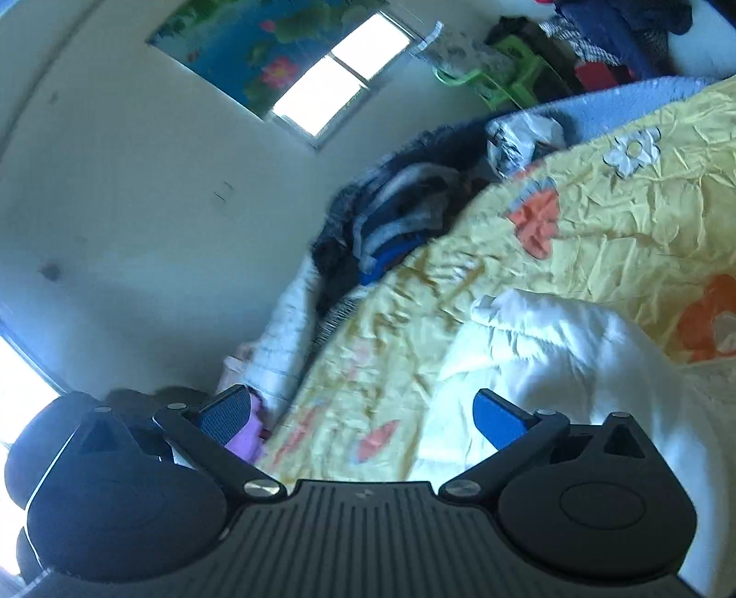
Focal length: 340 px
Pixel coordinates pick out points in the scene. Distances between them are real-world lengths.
### Next, the distance between the point at (160, 283) and the point at (222, 286). Round it. Answer in a sentence.
The distance of the point at (160, 283) from the point at (222, 286) is about 0.4 m.

### For this image, determine the depth of the point at (575, 113). Round it. Answer in a sentence.
The point at (575, 113) lies at roughly 0.5 m from the camera.

### Checking: how far is the point at (207, 252) from my camera right now? Round it. Answer in a sentence.
The distance between the lens and the point at (207, 252) is 2.0 m.

### Looking at this photo, is the point at (432, 317) or the point at (247, 334) farther from where the picture was taken? Answer in a sentence.
Of the two, the point at (432, 317) and the point at (247, 334), the farther is the point at (247, 334).

### Is the point at (349, 250) further away from the camera than the point at (222, 286)? (yes/no)
No.

